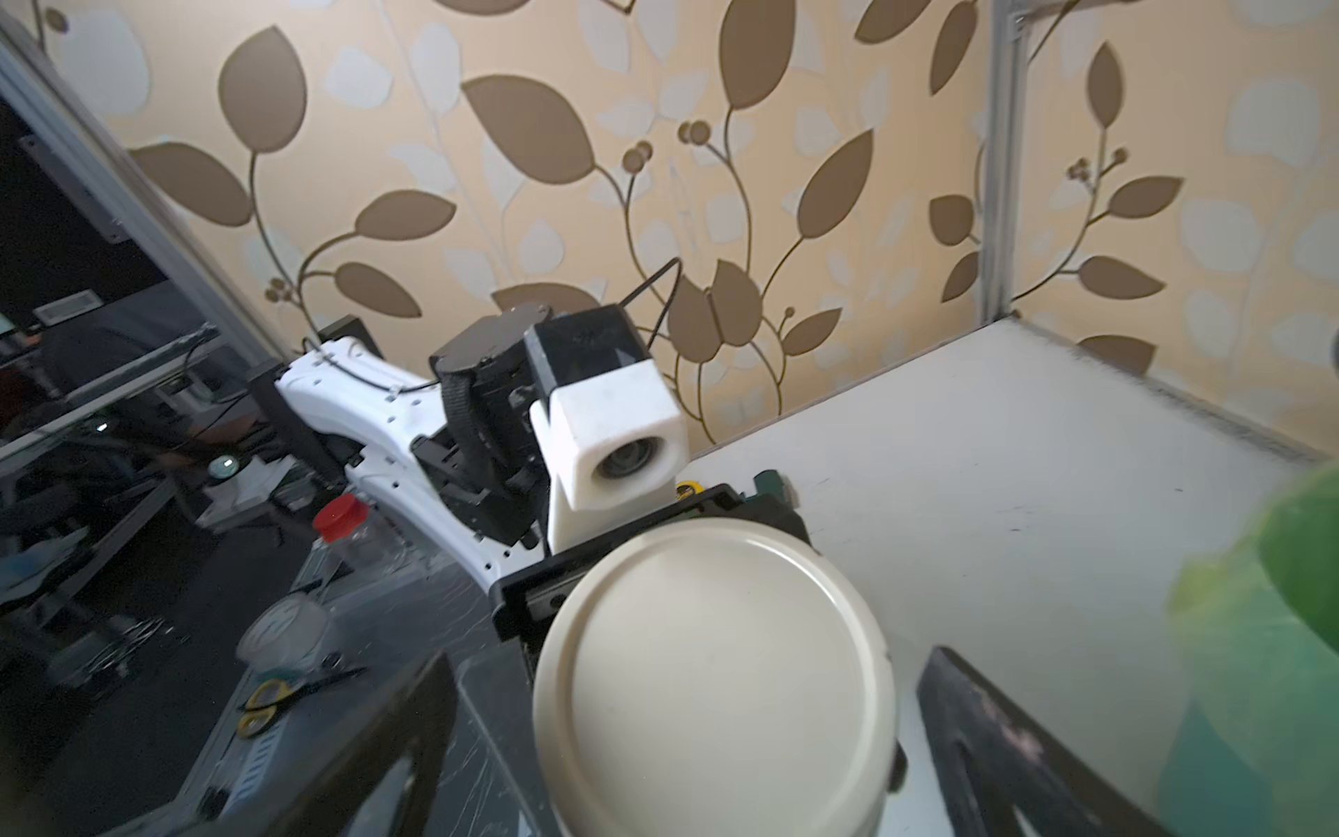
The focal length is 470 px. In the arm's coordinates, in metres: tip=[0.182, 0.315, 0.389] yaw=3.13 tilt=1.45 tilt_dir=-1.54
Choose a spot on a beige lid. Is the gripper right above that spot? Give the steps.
Beige lid: pixel (713, 651)
Spot straight below the gripper: (697, 700)
Offset right in the image ≈ 0.004 m
Offset up in the image ≈ 0.009 m
Image right, in the arm's axes = (cos(yaw), sin(yaw)) = (cos(3.13), sin(3.13)) = (-1.000, 0.012)
Image up, in the arm's axes = (-sin(yaw), cos(yaw)) = (-0.012, -1.000)
Move = offset right · image right + offset up · image up = 0.004 · (-1.000, 0.012) + 0.009 · (-0.012, -1.000) = (-0.004, -0.009) m
Goal = tip + move = (0.182, 0.315) + (-0.004, -0.009) = (0.178, 0.306) m
Length of the move = √((-0.004)² + (-0.009)²) = 0.010 m
Lined up (within 0.02 m)? 0.010 < 0.02, so yes
